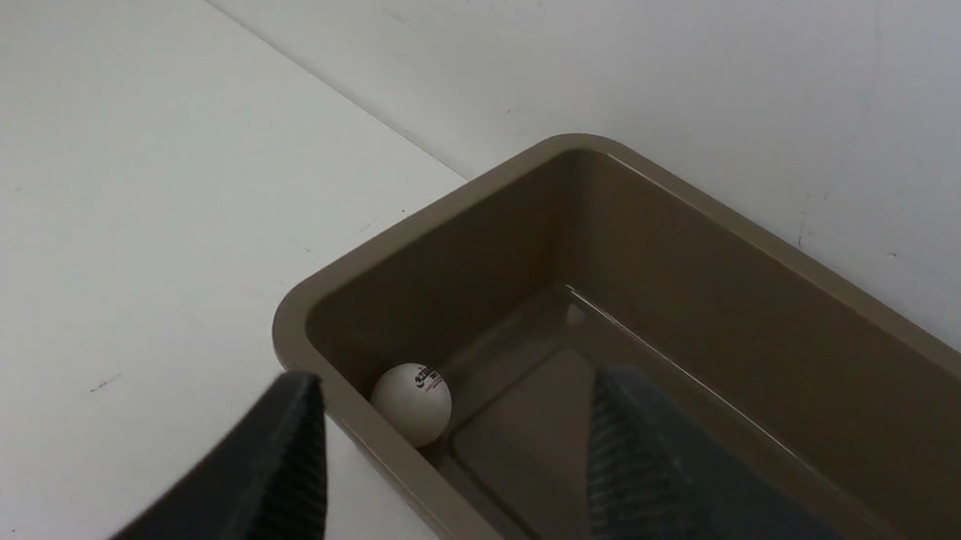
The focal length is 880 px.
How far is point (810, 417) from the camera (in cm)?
44.3
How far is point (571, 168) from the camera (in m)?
0.491
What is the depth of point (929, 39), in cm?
35.4
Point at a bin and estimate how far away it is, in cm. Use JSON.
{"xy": [474, 218], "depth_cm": 45.3}
